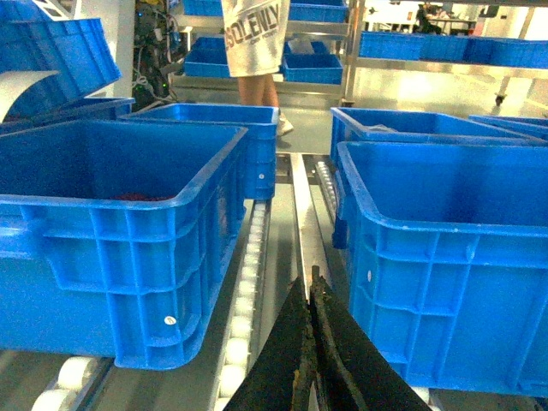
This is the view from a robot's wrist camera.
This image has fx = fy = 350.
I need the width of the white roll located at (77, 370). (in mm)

Approximately 27 millimetres.

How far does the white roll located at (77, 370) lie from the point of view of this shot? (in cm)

Approximately 30.9 centimetres.

